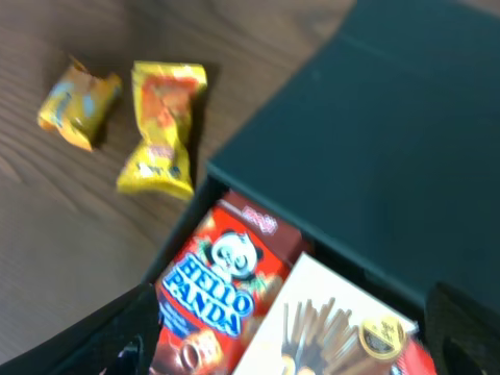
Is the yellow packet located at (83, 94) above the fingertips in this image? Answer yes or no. yes
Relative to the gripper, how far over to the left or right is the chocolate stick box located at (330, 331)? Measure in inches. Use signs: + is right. 1.0
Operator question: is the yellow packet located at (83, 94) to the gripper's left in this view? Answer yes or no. yes
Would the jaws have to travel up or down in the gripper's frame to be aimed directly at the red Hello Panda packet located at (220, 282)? down
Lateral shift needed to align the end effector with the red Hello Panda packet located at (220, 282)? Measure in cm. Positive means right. -4.3
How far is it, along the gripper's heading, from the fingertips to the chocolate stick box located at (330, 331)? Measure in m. 0.073
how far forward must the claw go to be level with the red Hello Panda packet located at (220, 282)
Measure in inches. 3.8
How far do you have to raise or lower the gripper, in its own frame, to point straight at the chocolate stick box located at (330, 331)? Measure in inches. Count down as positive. 3.5
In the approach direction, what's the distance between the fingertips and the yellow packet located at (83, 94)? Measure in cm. 24.2
